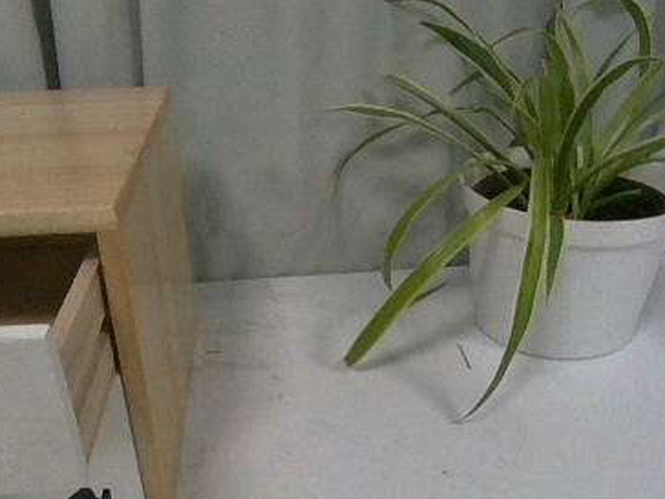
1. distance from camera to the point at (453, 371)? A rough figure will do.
~59cm
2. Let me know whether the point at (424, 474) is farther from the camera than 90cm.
no
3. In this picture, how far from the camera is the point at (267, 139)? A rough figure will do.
~67cm
